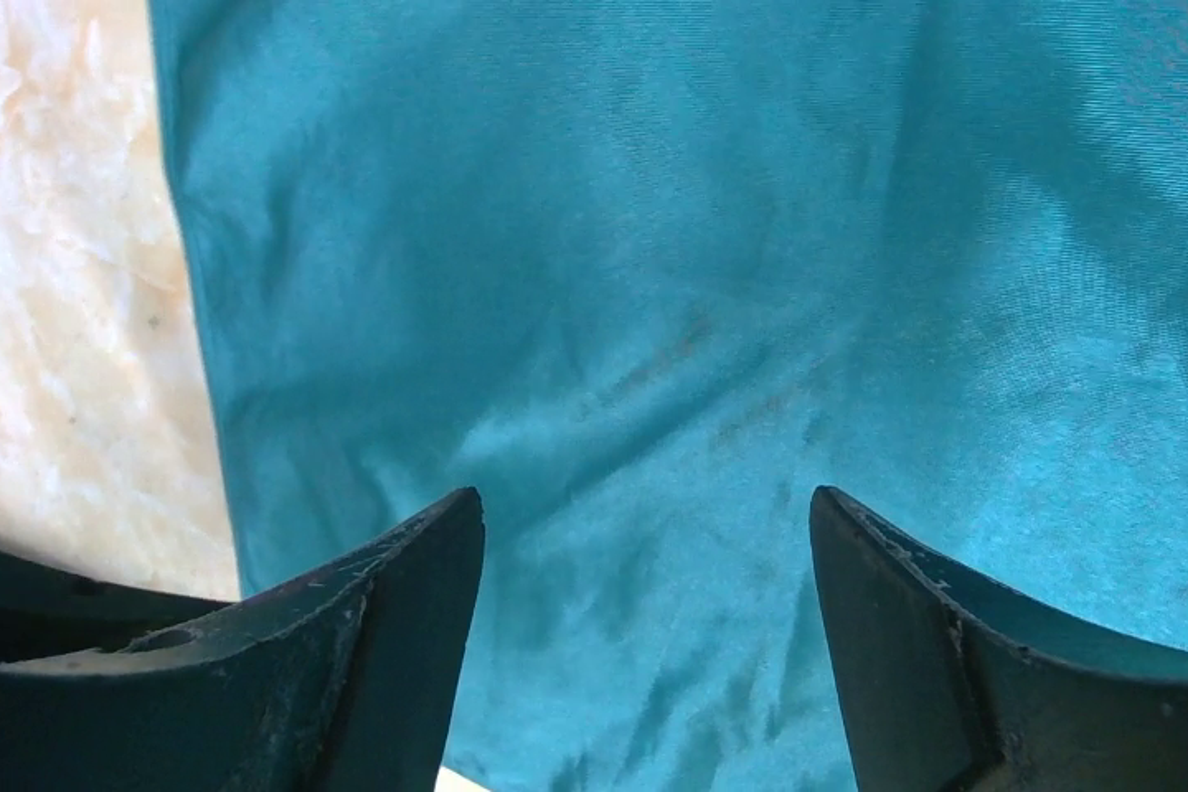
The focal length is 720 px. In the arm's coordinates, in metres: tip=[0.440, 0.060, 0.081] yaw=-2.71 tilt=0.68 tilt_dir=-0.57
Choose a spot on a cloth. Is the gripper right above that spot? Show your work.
Cloth: pixel (657, 263)
Where the gripper would land: (737, 412)
Error right in the image ≈ -0.024 m
Error up in the image ≈ 0.041 m
Image right, in the arm's axes = (cos(yaw), sin(yaw)) = (cos(-2.71), sin(-2.71)) = (-0.908, -0.418)
Image up, in the arm's axes = (-sin(yaw), cos(yaw)) = (0.418, -0.908)
Move = error right × image right + error up × image up = -0.024 × (-0.908, -0.418) + 0.041 × (0.418, -0.908) = (0.039, -0.027) m
Goal = tip + move = (0.440, 0.060) + (0.039, -0.027) = (0.479, 0.033) m
Length of the move = √(0.039² + (-0.027)²) = 0.047 m
Lined up (within 0.02 m)? 0.047 ≥ 0.02, so no
